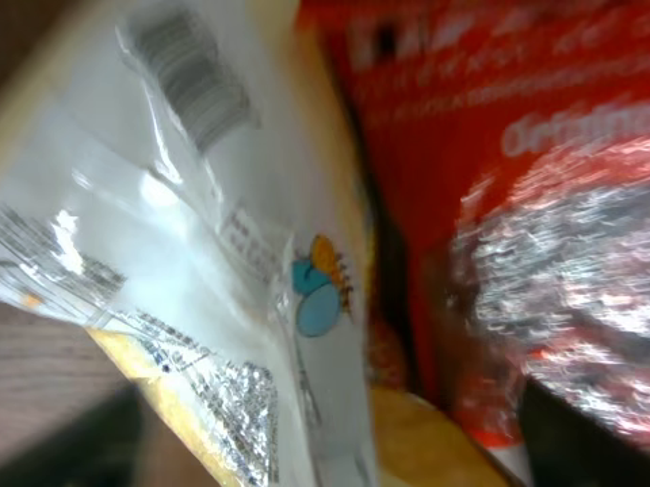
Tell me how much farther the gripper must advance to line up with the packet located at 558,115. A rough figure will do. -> ~2 centimetres
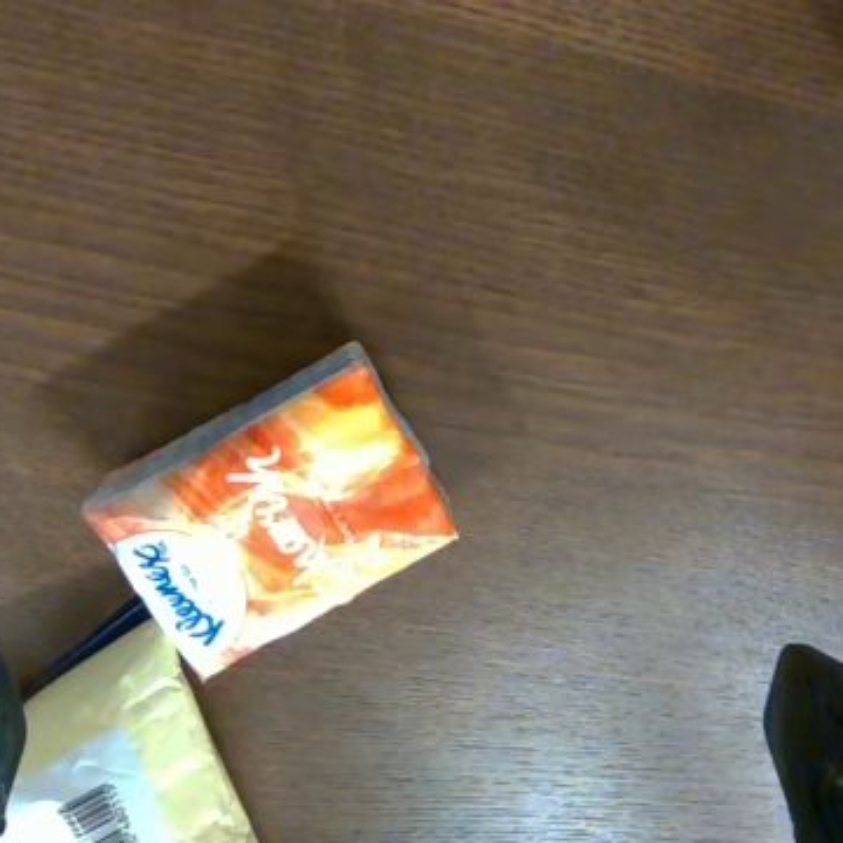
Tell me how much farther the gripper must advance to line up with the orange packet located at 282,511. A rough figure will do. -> ~8 centimetres
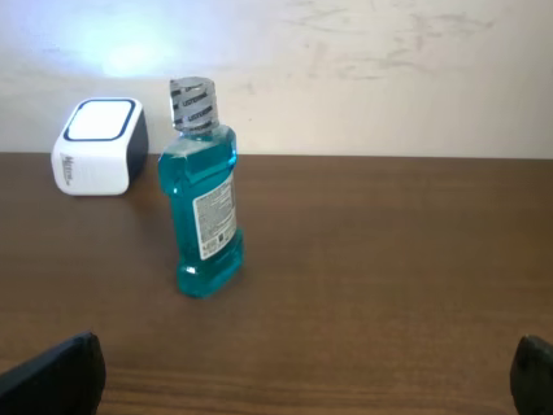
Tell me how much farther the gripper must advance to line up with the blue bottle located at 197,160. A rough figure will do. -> ~21 centimetres
